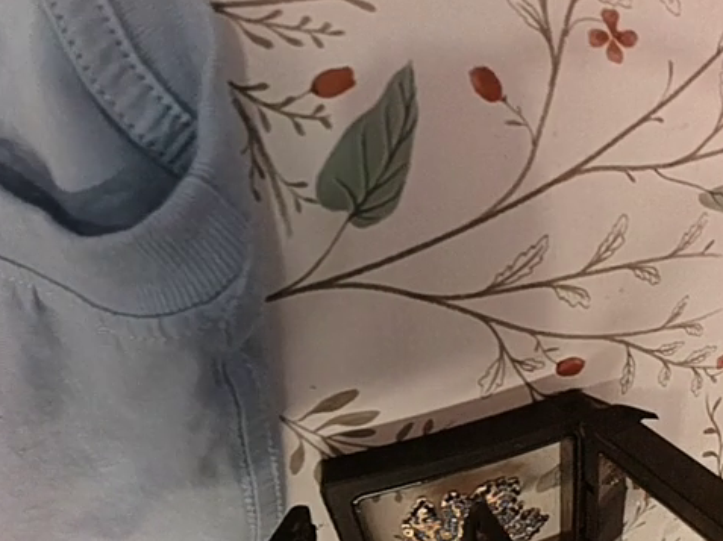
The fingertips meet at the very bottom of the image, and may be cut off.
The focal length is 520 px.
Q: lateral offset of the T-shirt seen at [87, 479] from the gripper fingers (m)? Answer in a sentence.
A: I need to move sideways to line up with the T-shirt seen at [87, 479], and the move is 0.075 m left.
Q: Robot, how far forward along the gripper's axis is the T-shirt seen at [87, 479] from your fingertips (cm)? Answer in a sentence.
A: In the pointing direction, the distance still to close between the jaws and the T-shirt seen at [87, 479] is 1.2 cm.
